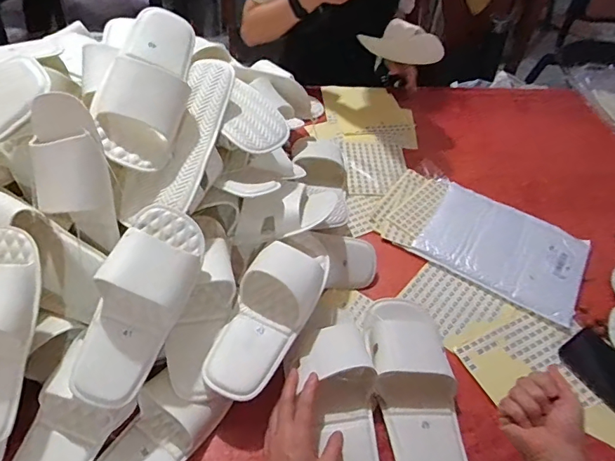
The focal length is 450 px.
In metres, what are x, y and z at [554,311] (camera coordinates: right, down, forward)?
(0.397, 0.130, 0.725)

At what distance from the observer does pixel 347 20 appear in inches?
41.96

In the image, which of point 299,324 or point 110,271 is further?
point 299,324

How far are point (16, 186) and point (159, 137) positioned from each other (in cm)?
21.7

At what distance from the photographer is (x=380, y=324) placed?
656 millimetres

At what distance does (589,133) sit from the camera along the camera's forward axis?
3.381 feet

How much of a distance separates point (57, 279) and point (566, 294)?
765 mm

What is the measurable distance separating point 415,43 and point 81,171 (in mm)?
742

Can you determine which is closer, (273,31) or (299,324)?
(299,324)

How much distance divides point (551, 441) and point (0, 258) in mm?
650

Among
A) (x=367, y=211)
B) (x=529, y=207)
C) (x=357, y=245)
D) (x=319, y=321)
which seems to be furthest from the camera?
(x=529, y=207)

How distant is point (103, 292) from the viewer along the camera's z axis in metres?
0.522

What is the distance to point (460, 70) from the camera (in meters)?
1.402

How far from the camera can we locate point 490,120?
1.054 meters

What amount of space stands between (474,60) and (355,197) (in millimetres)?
784

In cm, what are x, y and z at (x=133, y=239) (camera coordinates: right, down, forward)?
(-20.0, 1.1, 52.0)

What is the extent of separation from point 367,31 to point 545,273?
65.6cm

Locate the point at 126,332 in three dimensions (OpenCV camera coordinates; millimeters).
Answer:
(-211, 118, 524)

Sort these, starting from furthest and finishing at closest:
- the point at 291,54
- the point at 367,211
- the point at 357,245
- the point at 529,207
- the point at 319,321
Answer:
the point at 291,54 → the point at 529,207 → the point at 367,211 → the point at 357,245 → the point at 319,321

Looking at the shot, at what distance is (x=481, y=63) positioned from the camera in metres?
1.360

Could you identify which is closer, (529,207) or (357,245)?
(357,245)

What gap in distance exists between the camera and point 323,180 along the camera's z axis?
863 mm

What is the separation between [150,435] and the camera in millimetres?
554
